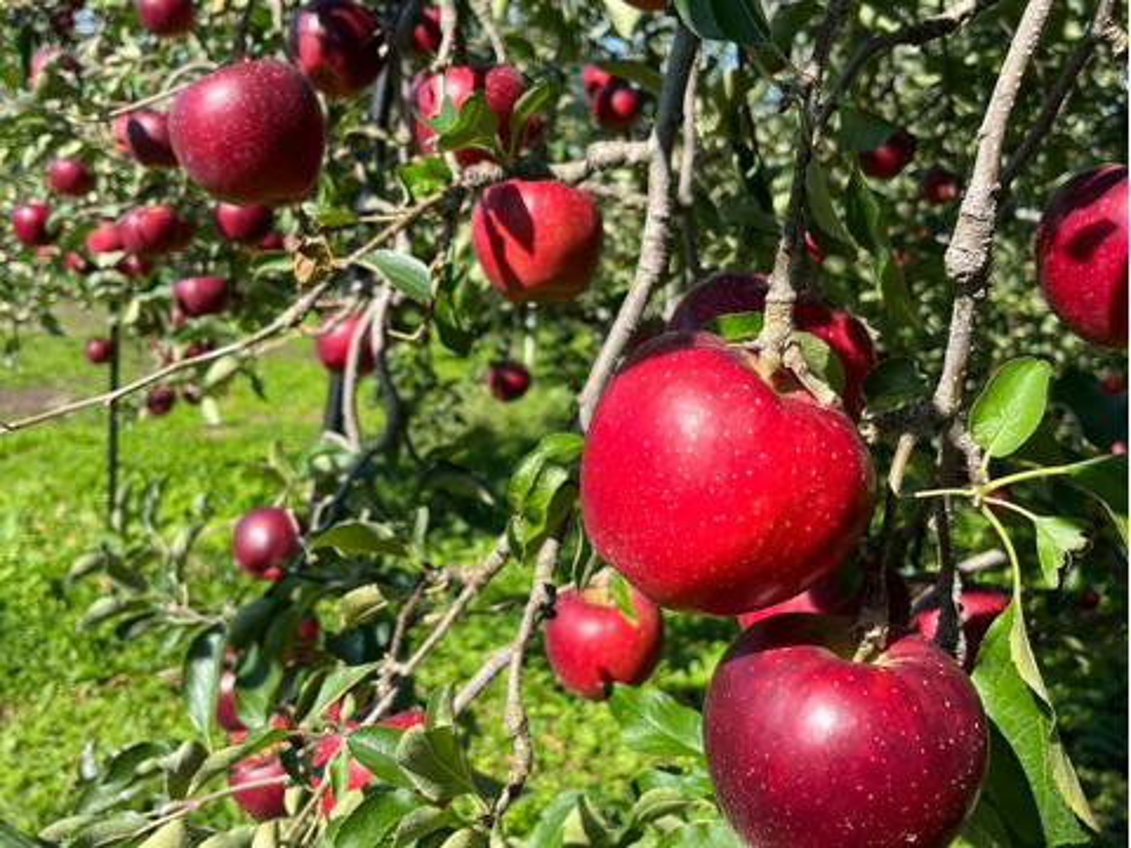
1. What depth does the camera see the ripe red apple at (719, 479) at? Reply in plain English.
Relative to the camera, the ripe red apple at (719, 479) sits at a depth of 0.515 meters.
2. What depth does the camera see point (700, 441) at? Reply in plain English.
Relative to the camera, point (700, 441) sits at a depth of 0.515 meters.
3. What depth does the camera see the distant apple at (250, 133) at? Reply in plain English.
Relative to the camera, the distant apple at (250, 133) sits at a depth of 0.780 meters.
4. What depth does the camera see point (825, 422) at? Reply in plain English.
Relative to the camera, point (825, 422) sits at a depth of 0.515 meters.
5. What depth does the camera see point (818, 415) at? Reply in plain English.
Relative to the camera, point (818, 415) sits at a depth of 0.516 meters.
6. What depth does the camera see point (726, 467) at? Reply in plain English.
Relative to the camera, point (726, 467) sits at a depth of 0.514 meters.
